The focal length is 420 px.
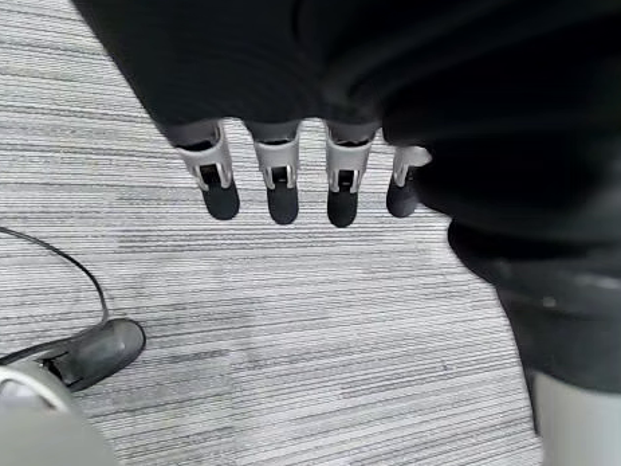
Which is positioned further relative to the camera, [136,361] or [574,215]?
[136,361]

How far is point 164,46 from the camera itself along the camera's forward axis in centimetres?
7.6

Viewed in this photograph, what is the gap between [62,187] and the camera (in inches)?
24.62

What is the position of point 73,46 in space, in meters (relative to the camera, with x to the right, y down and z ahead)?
(-0.354, -0.279, 0.666)

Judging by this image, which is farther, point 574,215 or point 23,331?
point 23,331

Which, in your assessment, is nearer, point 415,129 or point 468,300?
point 415,129

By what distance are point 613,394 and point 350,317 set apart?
25.48 inches

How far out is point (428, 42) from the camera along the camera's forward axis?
6.1 cm

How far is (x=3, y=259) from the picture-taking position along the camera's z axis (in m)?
0.587

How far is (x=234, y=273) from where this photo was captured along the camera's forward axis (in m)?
0.644

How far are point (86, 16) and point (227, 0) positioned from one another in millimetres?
25

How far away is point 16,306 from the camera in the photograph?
583 mm

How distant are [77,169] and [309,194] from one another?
0.341 meters

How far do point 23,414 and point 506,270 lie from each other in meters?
0.241

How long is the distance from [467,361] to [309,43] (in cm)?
80.5

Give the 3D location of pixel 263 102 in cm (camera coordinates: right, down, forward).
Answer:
(-1.0, -2.8, 9.4)

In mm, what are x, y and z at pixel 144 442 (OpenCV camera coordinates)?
(-228, 290, 586)

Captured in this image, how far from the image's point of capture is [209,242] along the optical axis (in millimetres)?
653

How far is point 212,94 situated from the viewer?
0.292 feet

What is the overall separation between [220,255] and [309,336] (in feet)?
0.622

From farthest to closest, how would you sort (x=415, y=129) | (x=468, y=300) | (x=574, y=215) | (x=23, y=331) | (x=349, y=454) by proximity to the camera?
(x=468, y=300), (x=349, y=454), (x=23, y=331), (x=415, y=129), (x=574, y=215)

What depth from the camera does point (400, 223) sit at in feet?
2.451

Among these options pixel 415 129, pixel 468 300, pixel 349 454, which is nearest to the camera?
pixel 415 129
